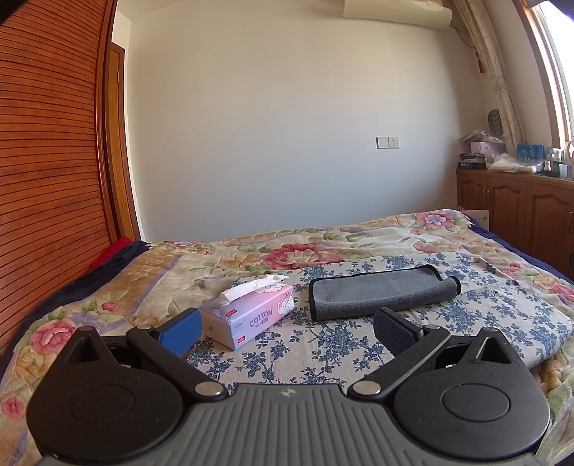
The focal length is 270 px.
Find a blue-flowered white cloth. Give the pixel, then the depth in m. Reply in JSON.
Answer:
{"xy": [323, 344], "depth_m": 0.388}

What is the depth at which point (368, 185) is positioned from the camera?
1.799 metres

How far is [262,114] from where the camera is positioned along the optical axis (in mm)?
1675

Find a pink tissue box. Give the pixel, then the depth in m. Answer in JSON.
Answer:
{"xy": [250, 311], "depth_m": 0.410}

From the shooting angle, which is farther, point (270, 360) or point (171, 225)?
point (171, 225)

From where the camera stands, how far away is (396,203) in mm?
1828

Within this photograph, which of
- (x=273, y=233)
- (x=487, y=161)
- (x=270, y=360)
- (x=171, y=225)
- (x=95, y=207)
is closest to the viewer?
(x=270, y=360)

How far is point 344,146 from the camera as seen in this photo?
5.667ft

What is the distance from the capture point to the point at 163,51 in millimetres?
1492

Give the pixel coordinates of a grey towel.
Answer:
(379,291)

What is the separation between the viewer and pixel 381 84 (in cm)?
158.7

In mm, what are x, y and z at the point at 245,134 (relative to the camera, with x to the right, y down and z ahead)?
(-302, -782, 1714)

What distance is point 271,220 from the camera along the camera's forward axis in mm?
1887

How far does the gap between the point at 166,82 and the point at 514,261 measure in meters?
2.284

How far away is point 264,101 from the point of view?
1647 mm

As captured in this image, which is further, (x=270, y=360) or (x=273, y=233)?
(x=273, y=233)

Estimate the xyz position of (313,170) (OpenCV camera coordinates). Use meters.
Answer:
(0.166, -0.537, 1.782)

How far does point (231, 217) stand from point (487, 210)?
1.791 meters

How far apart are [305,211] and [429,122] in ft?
3.862

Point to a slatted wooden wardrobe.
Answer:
(47, 160)

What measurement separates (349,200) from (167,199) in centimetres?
133.8
